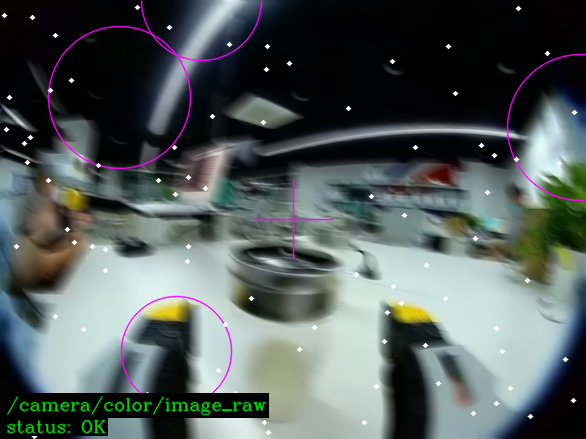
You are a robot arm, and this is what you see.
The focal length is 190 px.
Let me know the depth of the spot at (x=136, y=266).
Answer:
0.31 m.
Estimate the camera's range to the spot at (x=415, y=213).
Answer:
1.49 m.
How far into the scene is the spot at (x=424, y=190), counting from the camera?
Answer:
3.97 m.
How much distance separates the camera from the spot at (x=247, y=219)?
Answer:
3.20 m.
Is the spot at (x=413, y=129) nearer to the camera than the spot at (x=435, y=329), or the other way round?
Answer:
The spot at (x=435, y=329).
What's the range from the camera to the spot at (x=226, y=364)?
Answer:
0.14 m.
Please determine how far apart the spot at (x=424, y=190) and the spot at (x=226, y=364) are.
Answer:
5.18 m.
